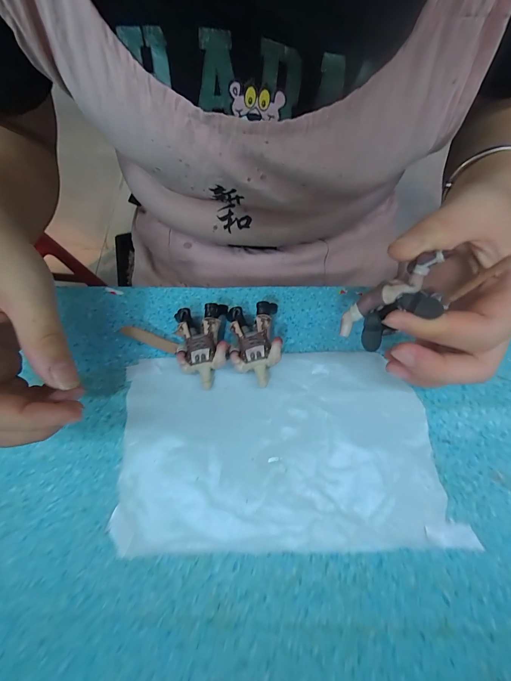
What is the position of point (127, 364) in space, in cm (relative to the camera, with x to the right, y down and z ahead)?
(-9.6, 1.8, 21.2)

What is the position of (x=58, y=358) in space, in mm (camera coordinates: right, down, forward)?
(-104, 9, 149)

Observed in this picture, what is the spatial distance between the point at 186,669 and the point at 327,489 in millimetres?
114

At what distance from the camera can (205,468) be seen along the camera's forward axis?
180 millimetres

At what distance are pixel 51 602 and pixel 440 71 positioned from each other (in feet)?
1.201

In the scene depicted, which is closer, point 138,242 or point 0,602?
point 0,602

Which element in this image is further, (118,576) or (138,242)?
(138,242)

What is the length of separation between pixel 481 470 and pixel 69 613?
252 millimetres

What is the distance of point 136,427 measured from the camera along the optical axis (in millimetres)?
191

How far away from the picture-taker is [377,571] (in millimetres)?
158

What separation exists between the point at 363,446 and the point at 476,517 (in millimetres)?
73

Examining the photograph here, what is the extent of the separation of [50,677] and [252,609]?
10.5 cm

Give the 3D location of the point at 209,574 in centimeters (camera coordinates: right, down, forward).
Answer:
(-2.6, 13.1, 15.9)

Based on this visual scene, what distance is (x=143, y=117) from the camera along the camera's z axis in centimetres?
18.0

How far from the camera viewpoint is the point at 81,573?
161mm

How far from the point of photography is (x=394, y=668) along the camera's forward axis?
0.467 ft

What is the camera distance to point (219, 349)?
19.4cm

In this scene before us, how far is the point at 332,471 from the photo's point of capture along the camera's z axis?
0.180 metres

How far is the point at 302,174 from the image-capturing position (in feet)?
0.657

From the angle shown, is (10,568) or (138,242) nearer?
(10,568)

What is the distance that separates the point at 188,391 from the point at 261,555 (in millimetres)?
108
